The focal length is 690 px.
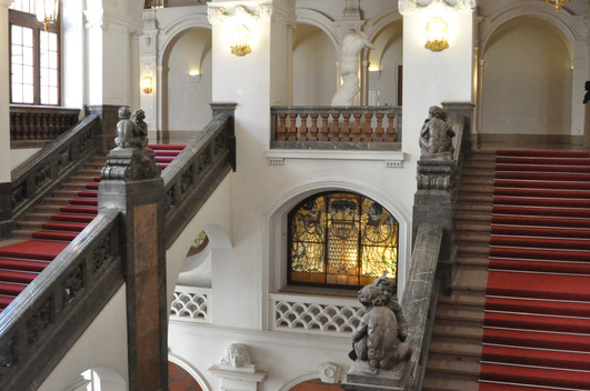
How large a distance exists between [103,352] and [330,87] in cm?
1606

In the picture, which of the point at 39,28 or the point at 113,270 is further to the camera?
the point at 39,28

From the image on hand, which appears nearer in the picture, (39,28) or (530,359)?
(530,359)

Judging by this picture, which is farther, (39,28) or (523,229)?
(39,28)

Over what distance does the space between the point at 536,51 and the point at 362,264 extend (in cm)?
1055

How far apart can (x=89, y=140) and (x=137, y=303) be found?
5.23 m

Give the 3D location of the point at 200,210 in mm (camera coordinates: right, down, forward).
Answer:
(-1503, 238, 10997)

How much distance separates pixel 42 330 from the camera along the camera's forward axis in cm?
699

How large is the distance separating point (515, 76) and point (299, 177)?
10.7 meters

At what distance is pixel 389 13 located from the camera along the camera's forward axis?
19.4 metres

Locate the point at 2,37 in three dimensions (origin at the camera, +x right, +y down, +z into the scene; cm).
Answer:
(-446, -241, 1045)

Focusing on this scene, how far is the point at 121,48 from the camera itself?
13.6m

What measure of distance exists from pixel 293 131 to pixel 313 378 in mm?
4418

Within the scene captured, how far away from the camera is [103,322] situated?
8062mm

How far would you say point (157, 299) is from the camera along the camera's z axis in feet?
30.2

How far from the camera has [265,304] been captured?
12.6m

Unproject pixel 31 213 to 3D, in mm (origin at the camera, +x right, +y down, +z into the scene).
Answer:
(-4259, 296, 11104)

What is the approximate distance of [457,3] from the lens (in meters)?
11.3

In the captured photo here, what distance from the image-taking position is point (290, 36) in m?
13.3

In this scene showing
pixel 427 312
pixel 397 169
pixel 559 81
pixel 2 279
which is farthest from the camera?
pixel 559 81

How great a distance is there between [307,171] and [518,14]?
9.13m

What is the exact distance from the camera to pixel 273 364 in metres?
12.6

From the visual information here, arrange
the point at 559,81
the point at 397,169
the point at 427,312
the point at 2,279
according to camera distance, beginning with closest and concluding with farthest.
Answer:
the point at 427,312
the point at 2,279
the point at 397,169
the point at 559,81
